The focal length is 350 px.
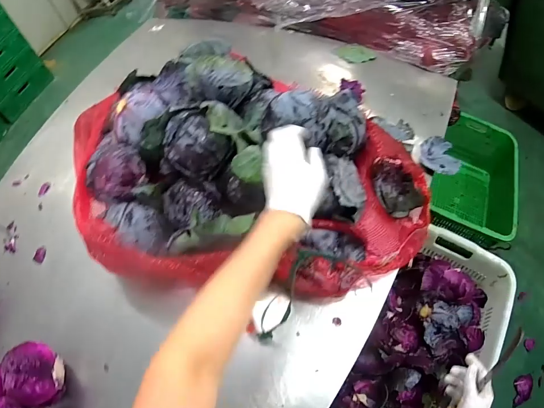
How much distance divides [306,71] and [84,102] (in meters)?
0.654

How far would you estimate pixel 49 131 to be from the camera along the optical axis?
0.880 m

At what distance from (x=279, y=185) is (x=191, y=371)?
23.6 centimetres

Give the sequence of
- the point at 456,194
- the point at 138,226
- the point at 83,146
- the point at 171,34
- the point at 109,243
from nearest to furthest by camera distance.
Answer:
the point at 109,243 < the point at 138,226 < the point at 83,146 < the point at 171,34 < the point at 456,194

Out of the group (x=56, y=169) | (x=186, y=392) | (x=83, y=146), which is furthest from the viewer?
(x=56, y=169)

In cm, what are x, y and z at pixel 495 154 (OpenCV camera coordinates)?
(97.7, -25.1, 129.5)

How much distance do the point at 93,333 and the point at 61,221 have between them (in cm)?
30.3

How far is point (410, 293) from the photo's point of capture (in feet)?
2.891

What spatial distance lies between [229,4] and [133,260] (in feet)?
3.084

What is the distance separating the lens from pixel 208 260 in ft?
1.756

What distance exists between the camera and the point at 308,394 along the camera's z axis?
486mm

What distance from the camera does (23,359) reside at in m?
0.428

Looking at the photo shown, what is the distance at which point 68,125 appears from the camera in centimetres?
87.7

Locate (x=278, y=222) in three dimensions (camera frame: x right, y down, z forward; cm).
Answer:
(0.7, 2.1, 39.7)

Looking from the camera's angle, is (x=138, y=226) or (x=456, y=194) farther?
(x=456, y=194)

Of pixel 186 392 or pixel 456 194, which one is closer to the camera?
pixel 186 392

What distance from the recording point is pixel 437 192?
1.519 metres

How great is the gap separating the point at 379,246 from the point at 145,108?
1.574 feet

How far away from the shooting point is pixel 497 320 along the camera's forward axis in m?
0.748

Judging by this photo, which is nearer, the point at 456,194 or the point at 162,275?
the point at 162,275

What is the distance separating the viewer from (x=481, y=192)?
1.430m

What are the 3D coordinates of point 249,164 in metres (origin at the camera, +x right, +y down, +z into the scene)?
(-0.034, -0.064, 0.558)

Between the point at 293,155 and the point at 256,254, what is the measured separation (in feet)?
0.449
